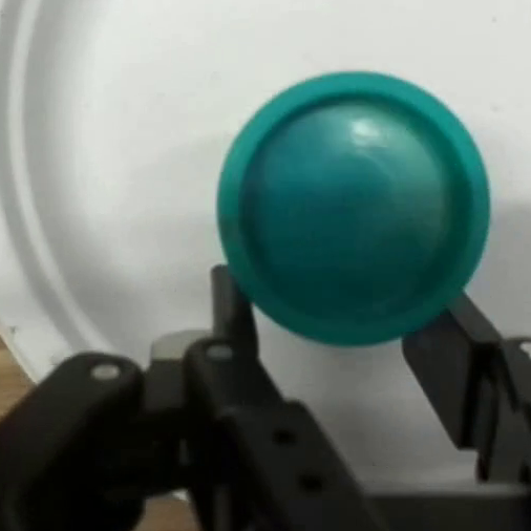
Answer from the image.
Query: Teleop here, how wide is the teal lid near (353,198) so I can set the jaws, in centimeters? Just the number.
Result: 4.8
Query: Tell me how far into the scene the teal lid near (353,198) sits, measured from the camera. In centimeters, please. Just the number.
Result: 14.0
